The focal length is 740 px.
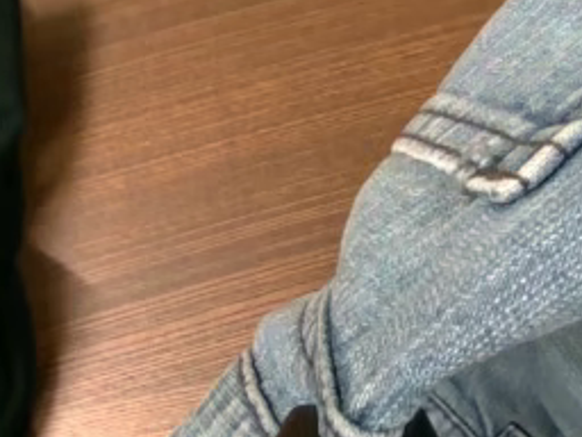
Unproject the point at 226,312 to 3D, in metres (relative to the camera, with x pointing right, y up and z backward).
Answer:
(-0.027, -0.040, -0.323)

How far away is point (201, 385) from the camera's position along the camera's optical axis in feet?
1.03

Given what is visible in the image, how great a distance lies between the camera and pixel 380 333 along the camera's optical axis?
0.09 m

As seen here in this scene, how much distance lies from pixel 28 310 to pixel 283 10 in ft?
0.61

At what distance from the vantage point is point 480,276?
0.08m

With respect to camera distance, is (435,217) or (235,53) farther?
(235,53)

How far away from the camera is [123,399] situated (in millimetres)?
320

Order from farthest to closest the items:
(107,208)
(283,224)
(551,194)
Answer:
(107,208), (283,224), (551,194)

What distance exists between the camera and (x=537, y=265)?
8.2 centimetres

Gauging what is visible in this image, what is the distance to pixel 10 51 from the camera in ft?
1.14

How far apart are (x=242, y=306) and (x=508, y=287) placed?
0.809ft

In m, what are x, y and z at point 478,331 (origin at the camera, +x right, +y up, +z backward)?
(0.022, -0.013, -0.083)

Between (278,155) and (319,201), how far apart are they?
0.03 m

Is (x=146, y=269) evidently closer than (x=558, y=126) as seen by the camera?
No

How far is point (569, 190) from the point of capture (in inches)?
3.24

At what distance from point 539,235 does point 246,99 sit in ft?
0.94

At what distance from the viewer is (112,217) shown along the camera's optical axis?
352 mm

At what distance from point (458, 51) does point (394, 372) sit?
0.941ft

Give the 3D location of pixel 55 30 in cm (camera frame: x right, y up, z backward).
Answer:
(-12.4, 10.0, -39.9)

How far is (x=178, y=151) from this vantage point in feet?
1.17

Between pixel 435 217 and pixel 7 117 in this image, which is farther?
pixel 7 117

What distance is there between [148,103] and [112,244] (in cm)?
7.3

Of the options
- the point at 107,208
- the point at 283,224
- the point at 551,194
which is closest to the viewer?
the point at 551,194
